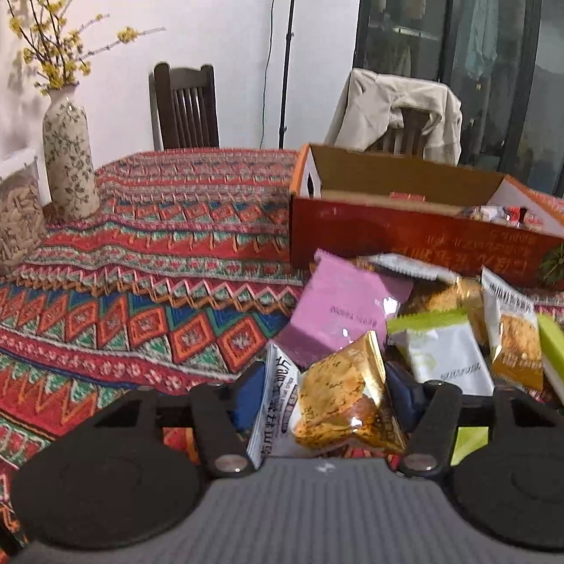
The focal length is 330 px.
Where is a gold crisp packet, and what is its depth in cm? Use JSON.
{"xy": [347, 403], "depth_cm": 11.7}
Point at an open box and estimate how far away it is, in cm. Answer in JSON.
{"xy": [416, 234], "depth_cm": 27.0}
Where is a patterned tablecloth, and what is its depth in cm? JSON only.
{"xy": [155, 282], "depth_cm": 25.6}
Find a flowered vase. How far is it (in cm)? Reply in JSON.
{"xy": [70, 160], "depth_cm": 29.5}
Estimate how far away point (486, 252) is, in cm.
28.1
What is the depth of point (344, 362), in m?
0.136
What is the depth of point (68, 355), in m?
0.179
